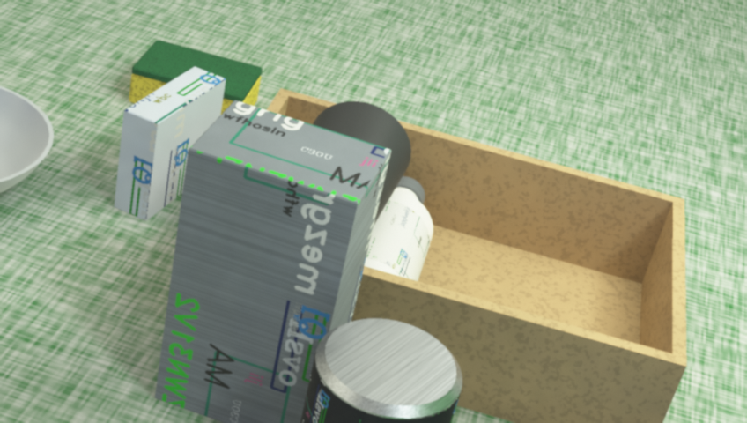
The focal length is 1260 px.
Answer this for the image: the spot at column 739, row 227 closer to the camera than the box near column 164, row 140?
Answer: No.
Need depth of the spot at column 563, row 307 from the camera.
Answer: It's roughly 0.879 meters from the lens.
Please compare the spot at column 555, row 18 and the spot at column 45, row 193 and say which is nearer to the camera.
Answer: The spot at column 45, row 193 is in front.
How far off is the spot at column 433, row 104 from whoever took this picture?
Answer: 1.111 meters from the camera.
In this picture, how far from the camera is the spot at column 314, row 411?
Answer: 0.615 meters.
Find the real distance, not the image one, between the box near column 164, row 140 and the spot at column 314, row 411.
Answer: approx 0.298 meters
how far away is the spot at column 516, row 414 from the spot at column 45, row 193
Answer: About 0.361 meters, straight-line.
